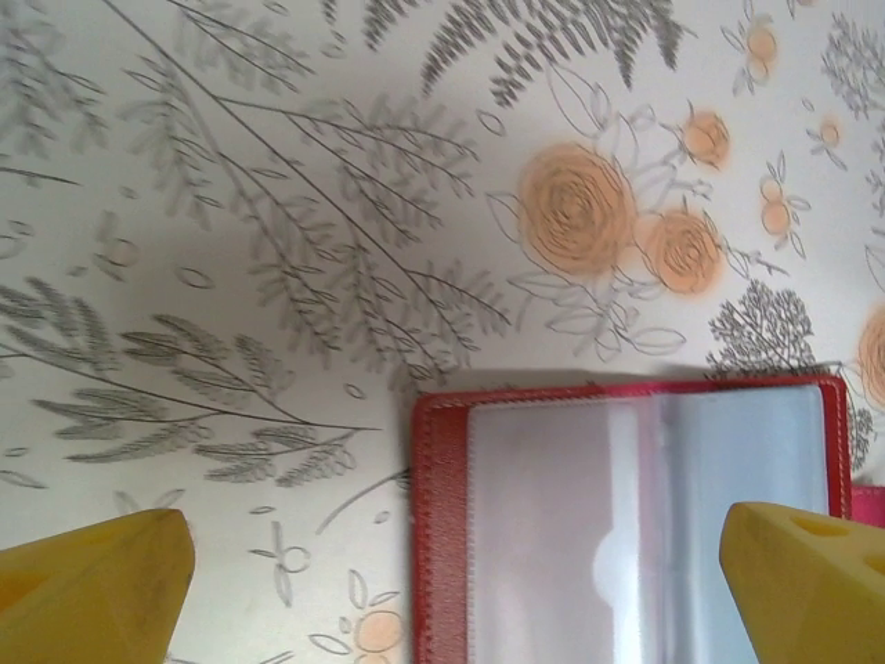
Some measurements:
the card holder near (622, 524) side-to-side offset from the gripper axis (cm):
right 5.2
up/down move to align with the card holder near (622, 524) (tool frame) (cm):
down 5.3
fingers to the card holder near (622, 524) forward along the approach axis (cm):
5.3
